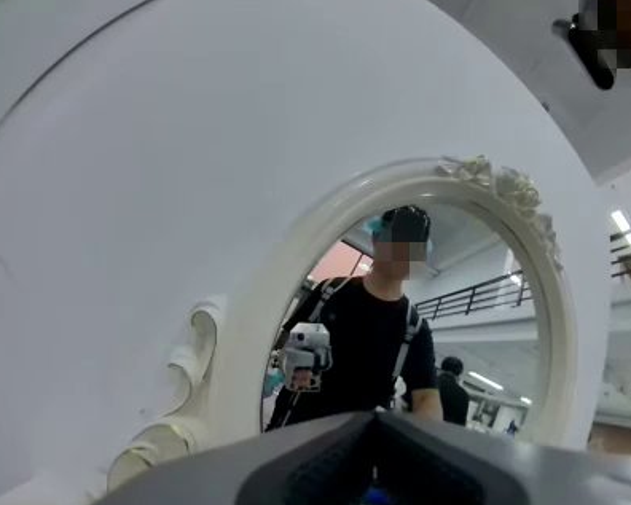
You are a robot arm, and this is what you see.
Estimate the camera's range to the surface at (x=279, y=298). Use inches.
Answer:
10.1 inches, roughly.
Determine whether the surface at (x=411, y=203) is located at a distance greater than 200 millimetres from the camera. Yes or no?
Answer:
yes
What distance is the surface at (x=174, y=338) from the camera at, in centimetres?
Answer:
The surface at (x=174, y=338) sits about 24.8 centimetres away.
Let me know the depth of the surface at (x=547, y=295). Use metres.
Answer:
About 0.302 metres.
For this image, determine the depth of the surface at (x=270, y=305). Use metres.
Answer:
I'd say 0.252 metres.
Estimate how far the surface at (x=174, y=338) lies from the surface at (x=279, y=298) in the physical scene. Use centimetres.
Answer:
approx 12.9 centimetres
